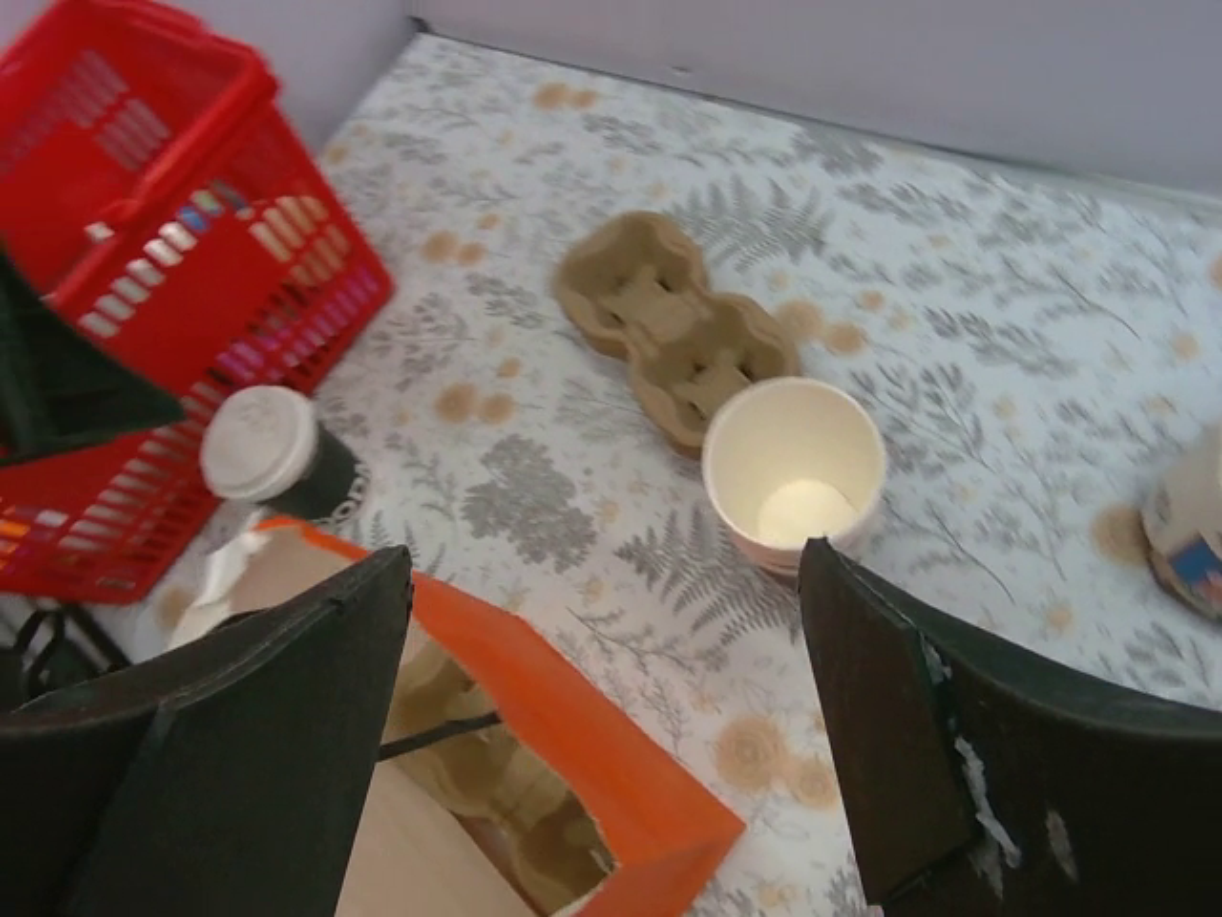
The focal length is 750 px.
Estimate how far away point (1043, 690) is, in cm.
7.7
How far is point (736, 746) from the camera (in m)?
0.47
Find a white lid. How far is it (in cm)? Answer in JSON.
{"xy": [260, 440], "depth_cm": 53.4}
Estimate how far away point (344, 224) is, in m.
0.63
